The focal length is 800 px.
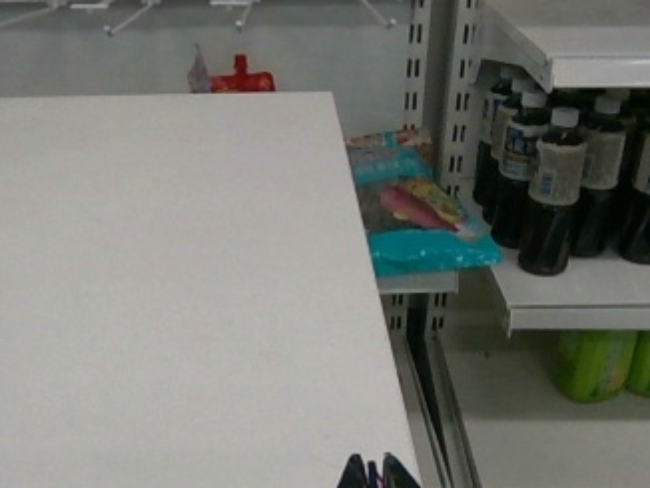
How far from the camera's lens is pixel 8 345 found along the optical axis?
0.36 meters

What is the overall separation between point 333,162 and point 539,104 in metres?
0.56

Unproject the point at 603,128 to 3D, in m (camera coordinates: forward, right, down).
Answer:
(1.024, 0.346, -0.143)

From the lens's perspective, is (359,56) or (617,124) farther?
(359,56)

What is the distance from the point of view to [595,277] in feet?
3.41

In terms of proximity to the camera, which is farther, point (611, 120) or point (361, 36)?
point (361, 36)

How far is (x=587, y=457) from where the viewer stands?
1111 millimetres

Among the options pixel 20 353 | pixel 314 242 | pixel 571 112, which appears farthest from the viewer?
pixel 571 112

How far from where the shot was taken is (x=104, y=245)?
0.45m

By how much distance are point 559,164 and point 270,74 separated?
0.42 meters

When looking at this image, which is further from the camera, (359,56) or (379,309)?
(359,56)

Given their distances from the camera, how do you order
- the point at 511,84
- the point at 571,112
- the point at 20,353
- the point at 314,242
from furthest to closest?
1. the point at 511,84
2. the point at 571,112
3. the point at 314,242
4. the point at 20,353

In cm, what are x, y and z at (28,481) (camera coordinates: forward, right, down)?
(28.9, -11.1, 8.9)

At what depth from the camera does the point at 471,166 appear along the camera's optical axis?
1.26m

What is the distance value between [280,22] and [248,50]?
60mm

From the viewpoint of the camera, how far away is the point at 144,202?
506mm

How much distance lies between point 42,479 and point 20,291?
0.467 feet

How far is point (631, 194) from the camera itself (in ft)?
3.47

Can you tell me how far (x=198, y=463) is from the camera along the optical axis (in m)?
0.30

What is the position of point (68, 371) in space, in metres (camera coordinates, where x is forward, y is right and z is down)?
(0.349, -0.114, 0.057)

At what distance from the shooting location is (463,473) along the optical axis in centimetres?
109.3

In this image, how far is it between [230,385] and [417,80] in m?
0.93

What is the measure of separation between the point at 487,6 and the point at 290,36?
0.27 meters
